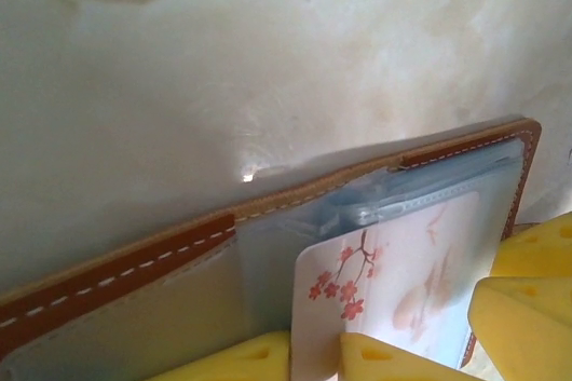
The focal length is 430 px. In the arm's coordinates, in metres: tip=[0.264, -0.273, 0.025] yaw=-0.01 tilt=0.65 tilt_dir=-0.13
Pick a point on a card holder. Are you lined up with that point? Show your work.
Card holder: pixel (174, 297)
Going straight down, the gripper lands at: (316, 352)
Gap right in the image ≈ -0.025 m
Gap up in the image ≈ 0.025 m
Image right, in the arm's axes = (cos(yaw), sin(yaw)) = (cos(-0.01), sin(-0.01)) = (1.000, -0.010)
Image up, in the arm's axes = (-sin(yaw), cos(yaw)) = (0.010, 1.000)
Move = gap right · image right + gap up · image up = -0.025 · (1.000, -0.010) + 0.025 · (0.010, 1.000) = (-0.025, 0.025) m
Target = tip + move = (0.264, -0.273) + (-0.025, 0.025) = (0.239, -0.248) m
Length of the move = √((-0.025)² + 0.025²) = 0.035 m
Lined up (within 0.02 m)? 0.035 ≥ 0.02, so no
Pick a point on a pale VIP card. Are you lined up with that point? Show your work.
Pale VIP card: pixel (385, 281)
Going straight down, the gripper lands at: (316, 352)
Gap right in the image ≈ 0.021 m
Gap up in the image ≈ 0.010 m
Image right, in the arm's axes = (cos(yaw), sin(yaw)) = (cos(-0.01), sin(-0.01)) = (1.000, -0.010)
Image up, in the arm's axes = (-sin(yaw), cos(yaw)) = (0.010, 1.000)
Move = gap right · image right + gap up · image up = 0.021 · (1.000, -0.010) + 0.010 · (0.010, 1.000) = (0.021, 0.010) m
Target = tip + move = (0.264, -0.273) + (0.021, 0.010) = (0.285, -0.263) m
Length of the move = √(0.021² + 0.010²) = 0.023 m
Lined up (within 0.02 m)? 0.023 ≥ 0.02, so no
